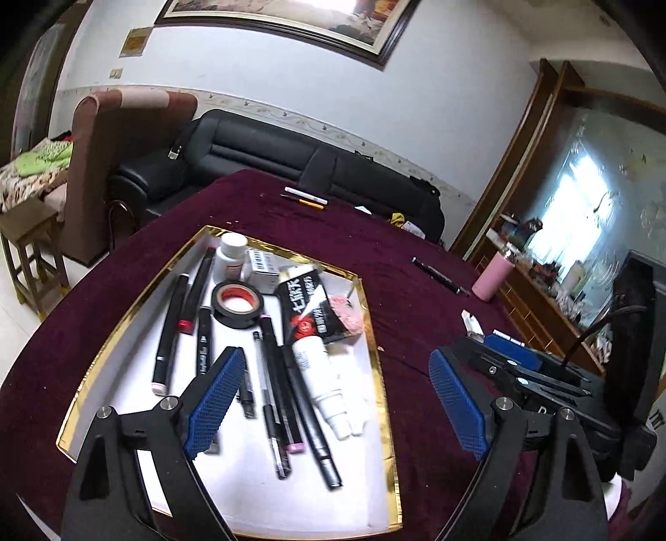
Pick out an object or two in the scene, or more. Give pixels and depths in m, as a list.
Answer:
- small box [262, 266]: 0.291 m
- white pill bottle [231, 256]: 0.262 m
- black pouch [308, 308]: 0.267 m
- white spray bottle [319, 379]: 0.207 m
- black tape roll [237, 304]: 0.265 m
- gold-rimmed white tray [377, 366]: 0.232 m

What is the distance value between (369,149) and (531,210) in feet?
3.87

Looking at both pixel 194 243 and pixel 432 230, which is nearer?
pixel 194 243

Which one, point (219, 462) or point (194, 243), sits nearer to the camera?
point (219, 462)

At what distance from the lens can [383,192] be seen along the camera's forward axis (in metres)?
1.55

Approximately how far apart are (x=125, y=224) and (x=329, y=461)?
1361 mm

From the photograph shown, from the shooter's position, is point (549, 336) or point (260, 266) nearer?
point (260, 266)

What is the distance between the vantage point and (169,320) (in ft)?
0.65

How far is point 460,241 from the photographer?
67.99 inches

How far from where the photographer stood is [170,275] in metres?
0.23

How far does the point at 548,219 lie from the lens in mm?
1102

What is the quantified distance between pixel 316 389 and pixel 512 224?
149.1cm

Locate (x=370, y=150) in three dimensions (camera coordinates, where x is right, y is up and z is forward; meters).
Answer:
(0.257, 0.910, 1.600)

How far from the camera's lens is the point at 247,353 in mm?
227

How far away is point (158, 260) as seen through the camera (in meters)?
0.26

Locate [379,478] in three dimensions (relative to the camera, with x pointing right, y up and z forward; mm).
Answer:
(36, -154, 154)

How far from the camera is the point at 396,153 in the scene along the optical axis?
1610 mm

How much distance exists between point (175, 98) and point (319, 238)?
1450 millimetres
